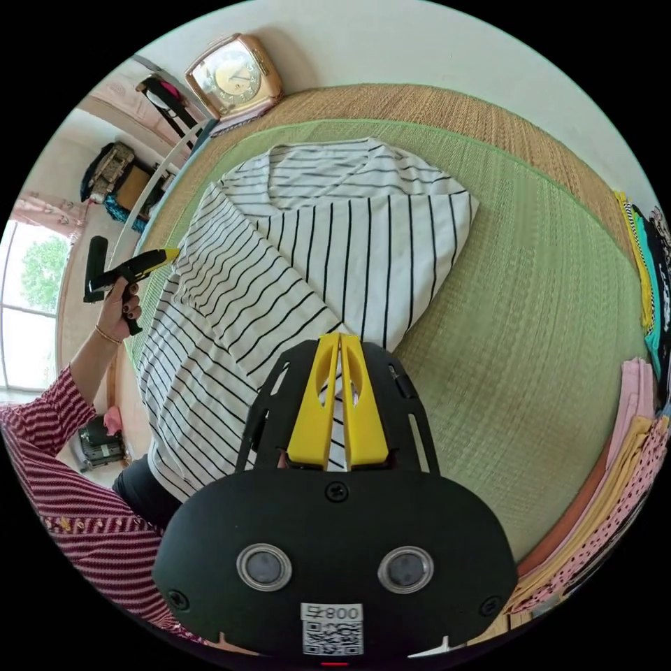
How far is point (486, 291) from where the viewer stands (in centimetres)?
16.0

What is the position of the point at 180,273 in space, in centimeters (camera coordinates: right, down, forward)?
(-29.8, -12.1, 28.4)

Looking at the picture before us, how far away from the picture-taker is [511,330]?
0.15 metres

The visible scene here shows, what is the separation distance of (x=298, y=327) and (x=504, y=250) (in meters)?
0.24

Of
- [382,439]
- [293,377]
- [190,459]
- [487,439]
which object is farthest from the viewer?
[190,459]

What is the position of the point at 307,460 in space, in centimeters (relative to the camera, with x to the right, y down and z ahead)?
(-1.1, 4.1, 5.7)

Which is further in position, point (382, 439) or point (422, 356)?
point (422, 356)

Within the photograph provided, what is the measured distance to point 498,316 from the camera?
0.508 ft

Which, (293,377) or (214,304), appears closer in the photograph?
(293,377)

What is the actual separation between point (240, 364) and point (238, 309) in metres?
0.07

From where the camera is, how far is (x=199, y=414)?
22.6cm

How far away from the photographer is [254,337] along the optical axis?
0.22m

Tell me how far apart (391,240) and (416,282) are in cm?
5.5

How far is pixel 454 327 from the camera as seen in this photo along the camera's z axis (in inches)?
6.60

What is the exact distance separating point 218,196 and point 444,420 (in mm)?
513

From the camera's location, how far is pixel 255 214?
0.802ft

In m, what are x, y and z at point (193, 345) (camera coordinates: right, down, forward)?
(-0.221, 0.011, 0.249)

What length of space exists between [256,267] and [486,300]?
0.27 meters

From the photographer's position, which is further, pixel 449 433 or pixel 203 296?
pixel 203 296

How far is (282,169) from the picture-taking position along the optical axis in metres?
0.24

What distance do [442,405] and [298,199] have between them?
305 mm

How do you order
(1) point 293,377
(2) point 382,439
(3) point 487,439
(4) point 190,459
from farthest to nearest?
(4) point 190,459 → (3) point 487,439 → (1) point 293,377 → (2) point 382,439

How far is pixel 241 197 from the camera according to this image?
26.4 centimetres
